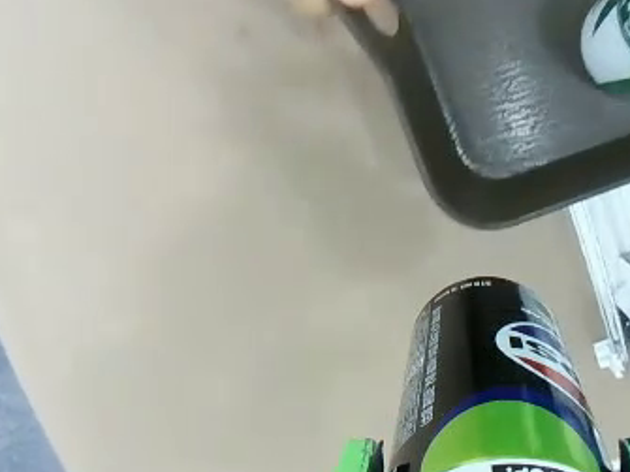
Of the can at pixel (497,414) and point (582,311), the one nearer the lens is the can at pixel (497,414).
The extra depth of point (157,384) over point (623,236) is 9 centimeters.
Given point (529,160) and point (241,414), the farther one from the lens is point (241,414).
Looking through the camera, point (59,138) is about 53 centimeters away.
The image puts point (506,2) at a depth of 30 centimeters.
